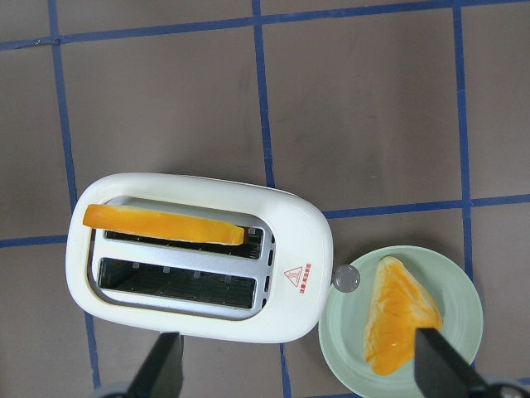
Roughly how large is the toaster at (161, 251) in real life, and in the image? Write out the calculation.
True span ≈ 21.9 cm
Endpoints: (67, 240), (331, 273)
Apparent span = √((331 - 67)² + (273 - 240)²) = 266 px
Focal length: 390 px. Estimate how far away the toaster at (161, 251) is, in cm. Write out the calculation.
Depth = focal length × true span / apparent span = 390 × 21.9 / 266 = 32.1 cm
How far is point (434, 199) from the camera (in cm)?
47.4
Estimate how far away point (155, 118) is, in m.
0.468
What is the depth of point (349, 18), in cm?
45.6
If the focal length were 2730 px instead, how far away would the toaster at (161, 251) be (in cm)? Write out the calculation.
Depth = focal length × true span / apparent span = 2730 × 21.9 / 266 = 224.8 cm
